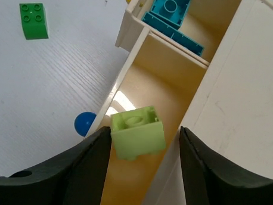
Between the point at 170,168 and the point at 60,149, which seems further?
the point at 60,149

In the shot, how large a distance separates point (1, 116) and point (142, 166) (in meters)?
0.256

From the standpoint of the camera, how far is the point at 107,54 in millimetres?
387

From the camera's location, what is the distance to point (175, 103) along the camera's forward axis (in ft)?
0.744

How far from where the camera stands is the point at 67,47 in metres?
0.376

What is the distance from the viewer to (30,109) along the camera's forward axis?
0.358 meters

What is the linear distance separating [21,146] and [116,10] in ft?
0.855

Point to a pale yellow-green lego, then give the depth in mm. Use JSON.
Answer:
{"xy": [137, 132], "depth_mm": 137}

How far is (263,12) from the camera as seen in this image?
171 millimetres

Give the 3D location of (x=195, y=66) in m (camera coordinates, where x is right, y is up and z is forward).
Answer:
(0.043, 0.026, 0.166)

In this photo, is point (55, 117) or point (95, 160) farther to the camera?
point (55, 117)

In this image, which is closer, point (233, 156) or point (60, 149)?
point (233, 156)

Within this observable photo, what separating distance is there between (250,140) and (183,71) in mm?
72

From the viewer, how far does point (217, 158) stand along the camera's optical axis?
3.62 inches

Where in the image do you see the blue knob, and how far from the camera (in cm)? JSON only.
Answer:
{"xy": [84, 122], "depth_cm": 17.6}

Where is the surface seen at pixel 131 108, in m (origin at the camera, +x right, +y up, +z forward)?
(-0.004, -0.006, 0.221)

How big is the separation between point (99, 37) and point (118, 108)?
8.17 inches

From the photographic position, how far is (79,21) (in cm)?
38.3

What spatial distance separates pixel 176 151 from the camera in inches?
5.91
